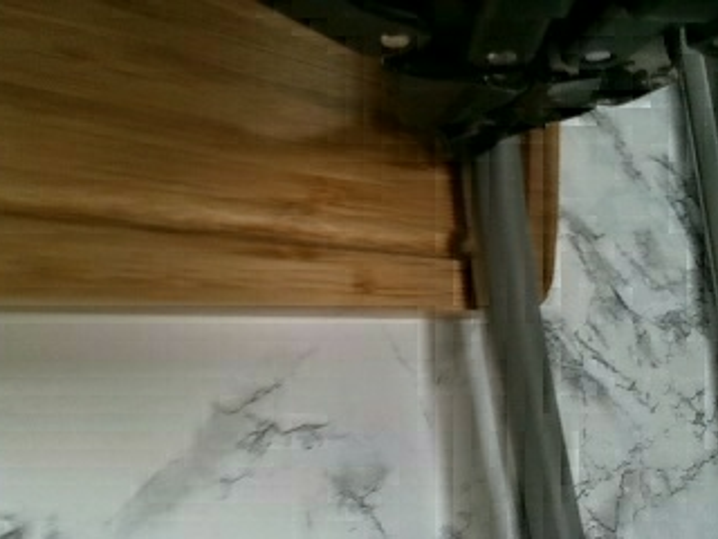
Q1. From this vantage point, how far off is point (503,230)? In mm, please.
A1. Estimated at 188 mm.

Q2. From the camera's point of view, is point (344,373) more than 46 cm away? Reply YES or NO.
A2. NO

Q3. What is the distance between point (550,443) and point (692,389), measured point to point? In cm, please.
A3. It's about 15.5 cm.

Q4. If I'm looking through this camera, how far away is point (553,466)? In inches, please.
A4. Approximately 7.0 in.

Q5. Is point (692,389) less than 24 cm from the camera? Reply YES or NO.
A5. NO

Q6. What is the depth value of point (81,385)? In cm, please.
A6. Close to 14.5 cm.

